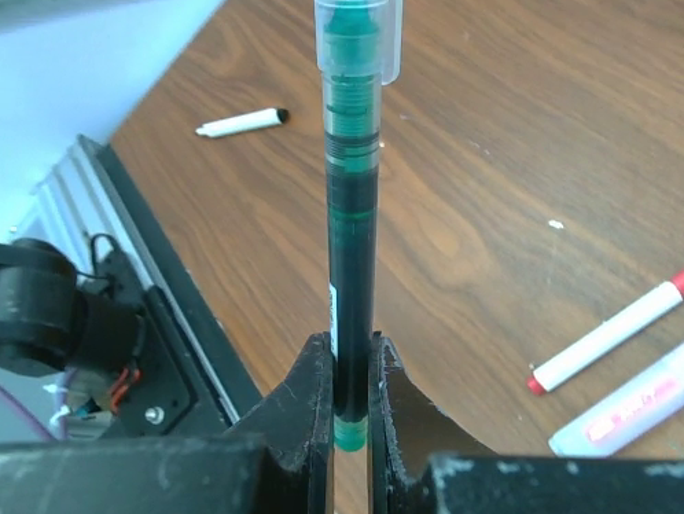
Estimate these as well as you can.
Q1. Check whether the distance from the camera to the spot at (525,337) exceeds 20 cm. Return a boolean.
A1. true

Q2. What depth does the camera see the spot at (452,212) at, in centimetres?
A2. around 36.9 cm

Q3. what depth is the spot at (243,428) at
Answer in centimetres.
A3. around 8.4 cm

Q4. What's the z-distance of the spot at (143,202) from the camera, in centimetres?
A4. around 55.4 cm

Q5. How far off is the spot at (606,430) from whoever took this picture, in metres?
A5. around 0.264 m

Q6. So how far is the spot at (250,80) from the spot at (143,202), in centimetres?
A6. around 16.3 cm

